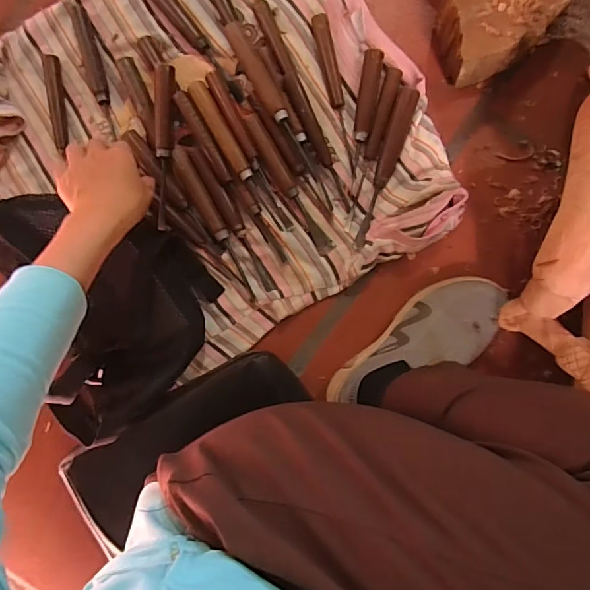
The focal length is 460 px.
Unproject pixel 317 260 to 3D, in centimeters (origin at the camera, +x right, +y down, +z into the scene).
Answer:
(2.7, -4.1, 53.8)

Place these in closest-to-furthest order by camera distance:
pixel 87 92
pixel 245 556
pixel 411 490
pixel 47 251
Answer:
pixel 411 490 < pixel 245 556 < pixel 47 251 < pixel 87 92

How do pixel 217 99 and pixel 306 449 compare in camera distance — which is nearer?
pixel 306 449

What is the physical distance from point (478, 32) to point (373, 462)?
450mm

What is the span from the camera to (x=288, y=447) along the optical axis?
303 mm

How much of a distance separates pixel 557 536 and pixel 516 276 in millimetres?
415

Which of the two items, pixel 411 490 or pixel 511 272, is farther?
pixel 511 272

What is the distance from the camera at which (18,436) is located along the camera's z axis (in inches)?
11.72

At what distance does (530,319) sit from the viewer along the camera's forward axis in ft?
1.540

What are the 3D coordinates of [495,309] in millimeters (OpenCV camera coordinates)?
(220, 15, 494)

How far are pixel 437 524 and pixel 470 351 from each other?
0.302 m

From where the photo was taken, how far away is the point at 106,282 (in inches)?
18.81

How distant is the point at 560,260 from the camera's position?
402mm

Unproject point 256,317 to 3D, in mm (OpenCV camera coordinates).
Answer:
(-45, 26, 542)

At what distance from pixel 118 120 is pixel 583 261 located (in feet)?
1.711

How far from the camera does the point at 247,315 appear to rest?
1.780 feet

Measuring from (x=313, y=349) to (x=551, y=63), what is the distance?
1.481 ft

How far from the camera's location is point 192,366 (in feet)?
1.776

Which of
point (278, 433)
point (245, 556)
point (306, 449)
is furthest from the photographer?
point (278, 433)

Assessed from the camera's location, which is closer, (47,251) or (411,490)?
(411,490)

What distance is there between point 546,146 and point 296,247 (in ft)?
1.074

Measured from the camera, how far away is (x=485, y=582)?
18.0 centimetres

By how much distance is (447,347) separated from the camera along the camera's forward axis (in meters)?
0.467
